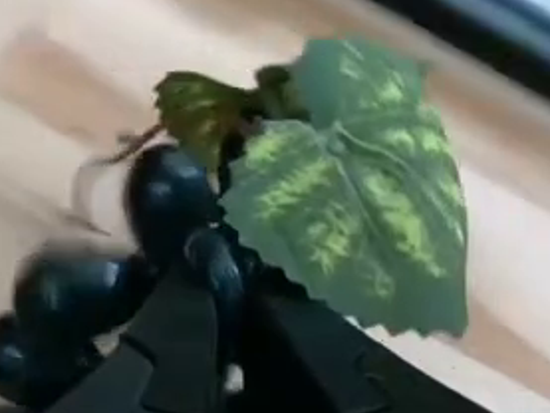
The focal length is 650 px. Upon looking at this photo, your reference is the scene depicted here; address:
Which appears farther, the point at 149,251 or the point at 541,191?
the point at 541,191

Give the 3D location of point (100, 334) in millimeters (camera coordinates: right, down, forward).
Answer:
(-29, 21, 103)

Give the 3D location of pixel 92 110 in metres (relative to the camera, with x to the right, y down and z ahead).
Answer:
(-0.055, -0.029, 0.186)

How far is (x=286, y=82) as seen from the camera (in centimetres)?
11.6

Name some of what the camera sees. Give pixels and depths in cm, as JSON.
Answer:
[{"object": "green leaf", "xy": [354, 185], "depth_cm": 10.2}]

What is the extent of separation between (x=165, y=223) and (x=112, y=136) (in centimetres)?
8.8

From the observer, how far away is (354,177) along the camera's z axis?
0.103 m

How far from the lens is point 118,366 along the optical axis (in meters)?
0.067

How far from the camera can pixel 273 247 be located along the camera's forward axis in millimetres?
95

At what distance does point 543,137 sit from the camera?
0.241 m

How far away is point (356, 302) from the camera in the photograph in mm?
95

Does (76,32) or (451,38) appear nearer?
(76,32)

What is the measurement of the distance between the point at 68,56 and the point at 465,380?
0.510 feet

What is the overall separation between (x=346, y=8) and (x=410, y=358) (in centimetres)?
11.7

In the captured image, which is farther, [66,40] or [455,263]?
[66,40]

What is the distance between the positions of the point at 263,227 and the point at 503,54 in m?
0.173

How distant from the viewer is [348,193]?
101 millimetres

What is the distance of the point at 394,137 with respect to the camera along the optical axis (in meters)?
0.108
